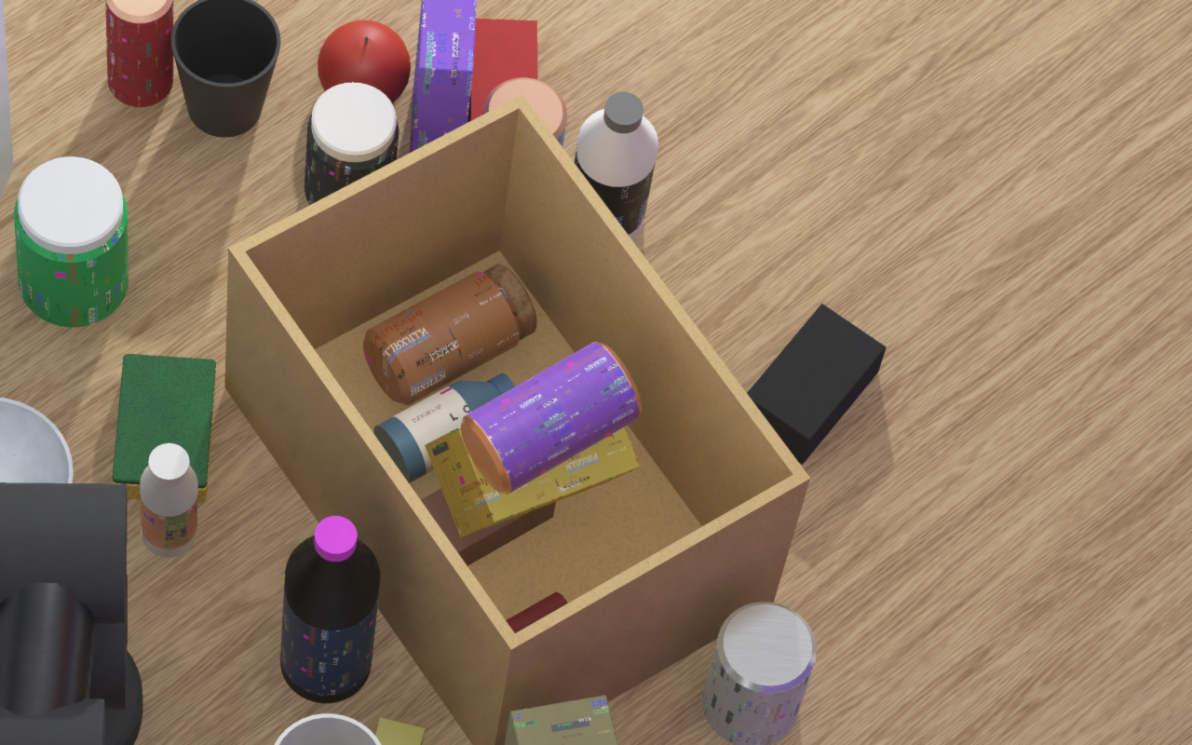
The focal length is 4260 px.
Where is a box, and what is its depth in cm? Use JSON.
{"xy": [816, 380], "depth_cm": 332.7}
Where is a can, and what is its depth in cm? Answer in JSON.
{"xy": [759, 673], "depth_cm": 313.1}
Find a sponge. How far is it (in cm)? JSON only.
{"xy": [164, 415], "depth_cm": 327.5}
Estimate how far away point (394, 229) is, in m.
3.256
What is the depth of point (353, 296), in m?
3.310
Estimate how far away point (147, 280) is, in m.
3.366
